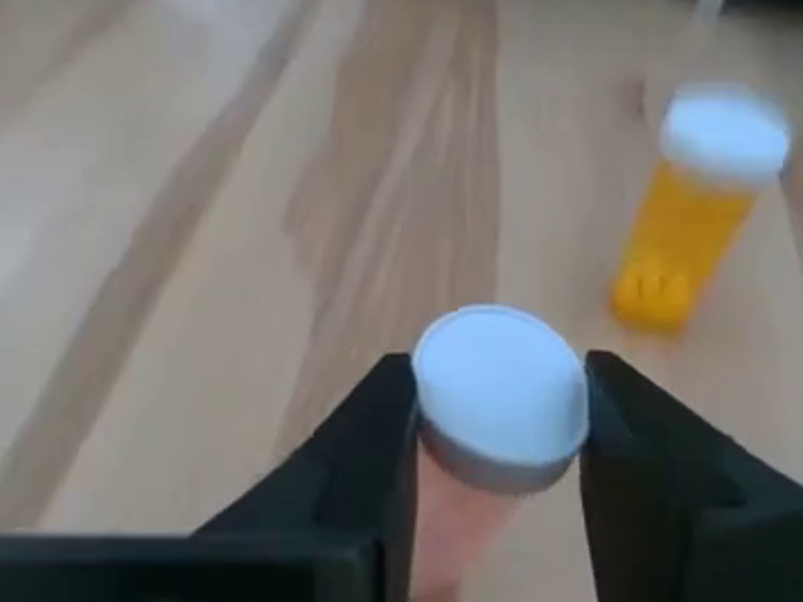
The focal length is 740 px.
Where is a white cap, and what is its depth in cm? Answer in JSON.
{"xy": [725, 127], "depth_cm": 16.0}
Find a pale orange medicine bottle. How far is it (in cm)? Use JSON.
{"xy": [499, 370], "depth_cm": 10.1}
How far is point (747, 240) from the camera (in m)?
0.223
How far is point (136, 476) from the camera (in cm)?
16.3
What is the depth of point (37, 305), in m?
0.194
